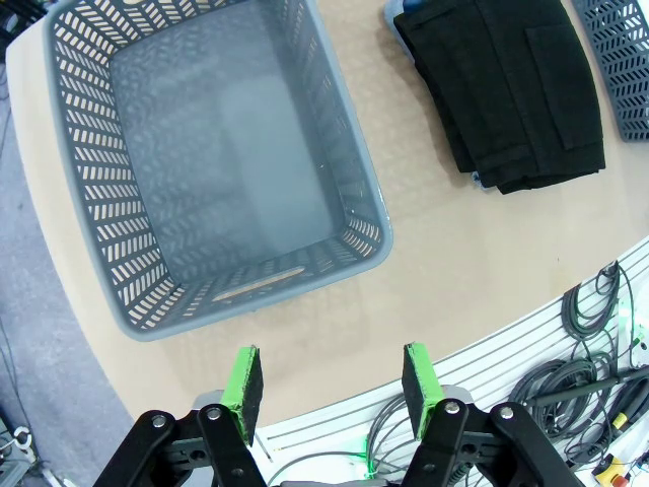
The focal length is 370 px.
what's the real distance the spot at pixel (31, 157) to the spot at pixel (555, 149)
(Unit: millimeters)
578 millimeters.
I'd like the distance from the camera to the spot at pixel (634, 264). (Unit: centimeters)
60.4 centimeters.
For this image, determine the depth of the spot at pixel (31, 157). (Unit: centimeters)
33.3 centimeters.
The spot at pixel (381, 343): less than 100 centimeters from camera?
Yes.
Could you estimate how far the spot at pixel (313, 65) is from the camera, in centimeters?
28.3 centimeters.
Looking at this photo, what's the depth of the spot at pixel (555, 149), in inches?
11.8 inches.
